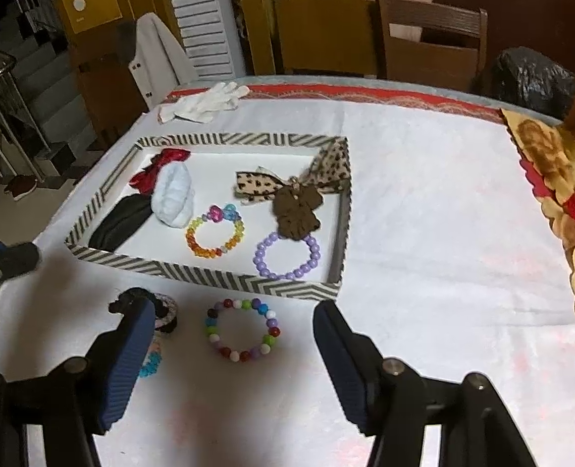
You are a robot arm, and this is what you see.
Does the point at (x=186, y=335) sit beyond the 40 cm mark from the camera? No
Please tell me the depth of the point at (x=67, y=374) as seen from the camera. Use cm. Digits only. 6.1
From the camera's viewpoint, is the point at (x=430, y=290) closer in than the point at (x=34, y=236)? Yes
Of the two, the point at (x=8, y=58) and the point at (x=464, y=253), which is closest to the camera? point at (x=464, y=253)
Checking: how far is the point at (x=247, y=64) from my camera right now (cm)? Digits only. 121.0
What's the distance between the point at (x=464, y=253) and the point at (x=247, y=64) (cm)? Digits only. 123.2
